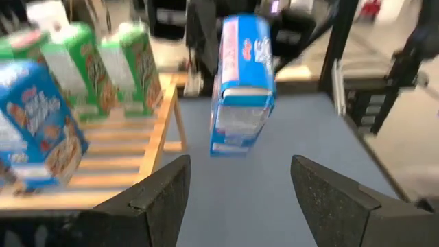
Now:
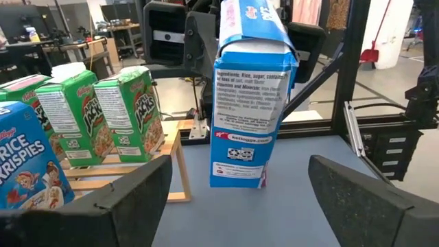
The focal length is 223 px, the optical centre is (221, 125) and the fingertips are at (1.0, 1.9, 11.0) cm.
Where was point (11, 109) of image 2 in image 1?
[29, 70]
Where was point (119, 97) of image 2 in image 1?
[122, 57]
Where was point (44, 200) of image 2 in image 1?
[67, 147]
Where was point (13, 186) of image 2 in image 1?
[43, 136]
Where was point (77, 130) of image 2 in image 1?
[83, 86]
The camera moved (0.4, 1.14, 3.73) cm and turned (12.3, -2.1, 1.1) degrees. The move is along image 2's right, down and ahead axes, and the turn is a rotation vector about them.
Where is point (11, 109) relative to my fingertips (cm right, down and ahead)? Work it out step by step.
Same point in image 1: (29, 70)
Lens distortion: small
With the camera's turn undone = (29, 70) rotated by (-12.3, 2.1, -1.1) degrees = (47, 123)
Disparity in x = 47 − 11 = 36 px
Pixels from centre = 47 − 221 = -174 px
Depth = (focal length × move right − pixels from centre × move ahead) / disparity = (223 × 0.4 − (-174) × 3.73) / 36 = (89.2 − (-649.02)) / 36 = 738.22 / 36 = 20.5 cm
Right of the camera ≈ -19.6 cm
Down from the camera ≈ -1.5 cm
From the fingertips = (right, down, depth) − fingertips = (-19.6, -1.5, 20.5) − (1.0, 1.9, 11.0) = (-20.6, -3.4, 9.5) cm
Between the fingers? no
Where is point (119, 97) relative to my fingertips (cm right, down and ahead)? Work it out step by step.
Same point in image 1: (122, 57)
Lens distortion: small
With the camera's turn undone = (122, 57) rotated by (-12.3, 2.1, -1.1) degrees = (135, 109)
Disparity in x = 135 − 119 = 16 px
Pixels from centre = 135 − 221 = -86 px
Depth = (focal length × move right − pixels from centre × move ahead) / disparity = (223 × 0.4 − (-86) × 3.73) / 16 = (89.2 − (-320.78)) / 16 = 409.98 / 16 = 25.6 cm
Right of the camera = (x − centre x) × depth / focal length = (119 − 221) × 25.6 / 223 = -11.7 cm
Down from the camera = (y − centre y) × depth / focal length = (97 − 125) × 25.6 / 223 = -3.2 cm
From the fingertips = (right, down, depth) − fingertips = (-11.7, -3.2, 25.6) − (1.0, 1.9, 11.0) = (-12.7, -5.1, 14.6) cm
Between the fingers? no
